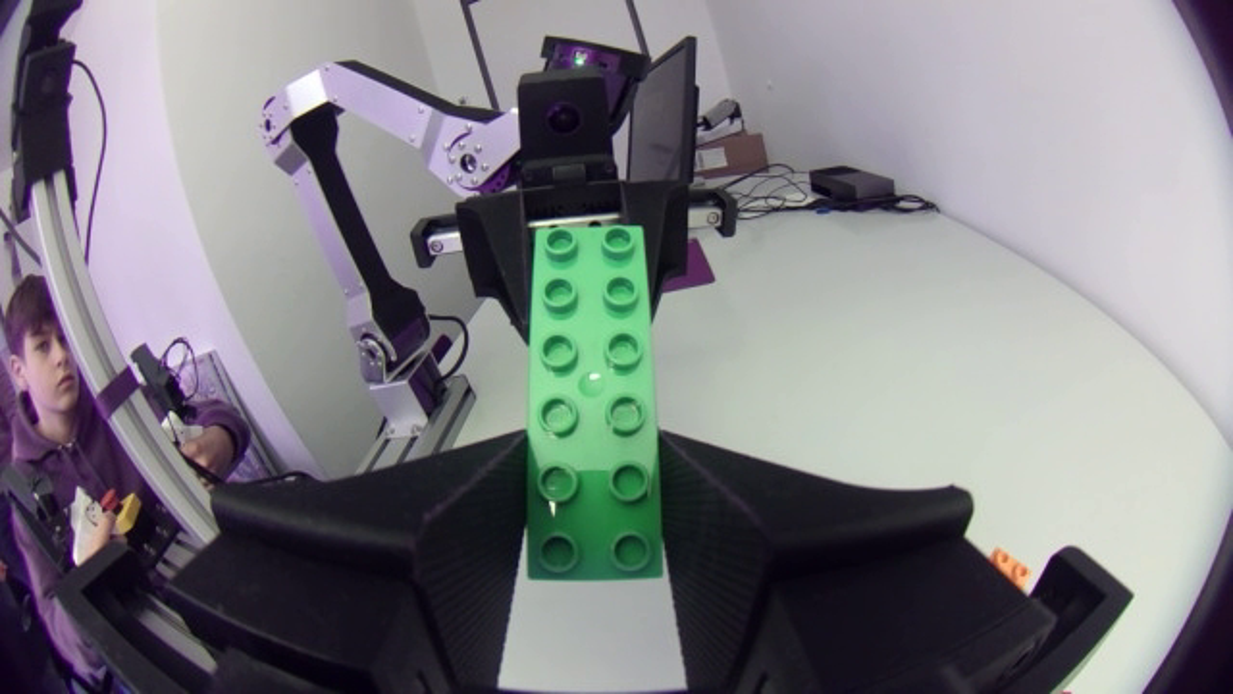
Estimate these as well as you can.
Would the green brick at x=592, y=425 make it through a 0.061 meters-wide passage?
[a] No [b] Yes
b
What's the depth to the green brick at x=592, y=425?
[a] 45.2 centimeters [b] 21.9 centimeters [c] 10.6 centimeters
c
